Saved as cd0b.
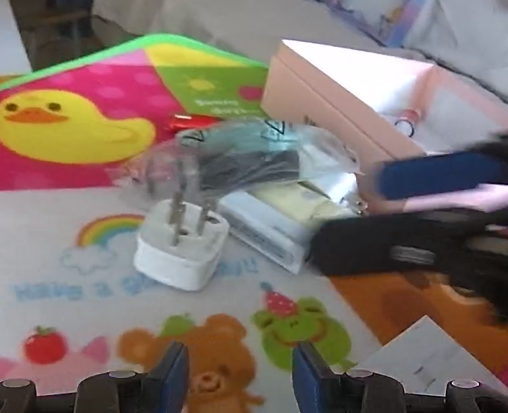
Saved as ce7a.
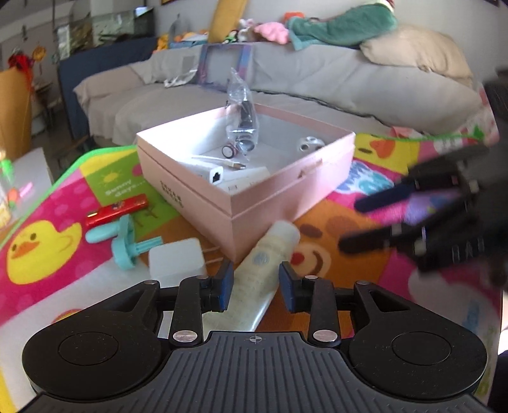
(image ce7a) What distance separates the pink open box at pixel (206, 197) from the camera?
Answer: ~184 millimeters
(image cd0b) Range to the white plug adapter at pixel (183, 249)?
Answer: ~227 millimeters
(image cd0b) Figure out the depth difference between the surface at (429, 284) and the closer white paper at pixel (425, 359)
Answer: ~89 millimeters
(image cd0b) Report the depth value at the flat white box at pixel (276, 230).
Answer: ~264 millimeters
